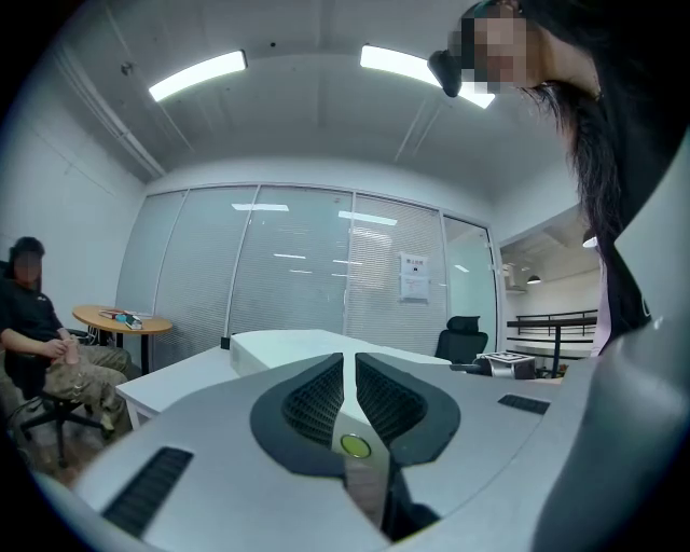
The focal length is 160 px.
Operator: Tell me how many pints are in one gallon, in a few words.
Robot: 8 pints
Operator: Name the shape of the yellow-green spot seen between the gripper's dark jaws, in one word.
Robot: Round
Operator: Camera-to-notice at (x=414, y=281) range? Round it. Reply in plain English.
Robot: Maybe 1.5 meters.
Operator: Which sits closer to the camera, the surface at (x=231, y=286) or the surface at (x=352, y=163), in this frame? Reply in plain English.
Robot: It looks like the surface at (x=231, y=286) is nearer.
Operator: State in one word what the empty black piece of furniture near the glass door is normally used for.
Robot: Sitting
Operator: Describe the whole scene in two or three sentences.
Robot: A wide fisheye view shows an indoor room with white walls, bright ceiling lights and a large framed glass partition at the back. One person in dark clothing and camouflage trousers is on the left near a small wooden-topped table, and another person with long dark hair leans in from the right. Dark gripper jaws fill the foreground, with white tables and a black office chair behind them.
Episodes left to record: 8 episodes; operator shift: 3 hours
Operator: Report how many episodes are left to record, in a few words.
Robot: 8 episodes
